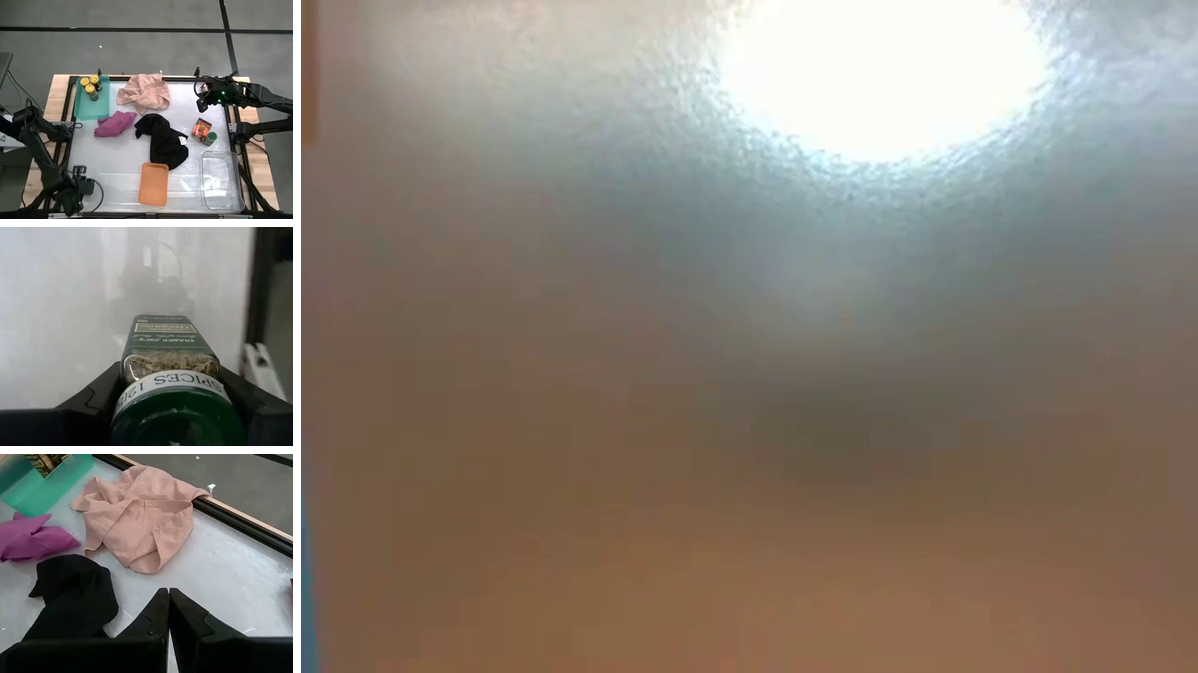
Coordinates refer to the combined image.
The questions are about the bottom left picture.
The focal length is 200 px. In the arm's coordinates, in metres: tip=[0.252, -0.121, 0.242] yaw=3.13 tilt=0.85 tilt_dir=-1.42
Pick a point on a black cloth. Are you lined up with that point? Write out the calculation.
Black cloth: at (76, 599)
Going straight down, the gripper lands at: (185, 642)
Gap right in the picture ≈ -0.174 m
Gap up in the picture ≈ 0.065 m
Picture right, in the arm's axes = (cos(yaw), sin(yaw)) = (cos(3.13), sin(3.13)) = (-1.000, 0.012)
Picture up, in the arm's axes = (-sin(yaw), cos(yaw)) = (-0.012, -1.000)
Move = gap right × picture right + gap up × picture up = -0.174 × (-1.000, 0.012) + 0.065 × (-0.012, -1.000) = (0.173, -0.067) m
Goal = tip + move = (0.252, -0.121) + (0.173, -0.067) = (0.425, -0.188) m
Distance to move = √(0.173² + (-0.067)²) = 0.186 m
Lined up (within 0.02 m)? 0.186 ≥ 0.02, so no
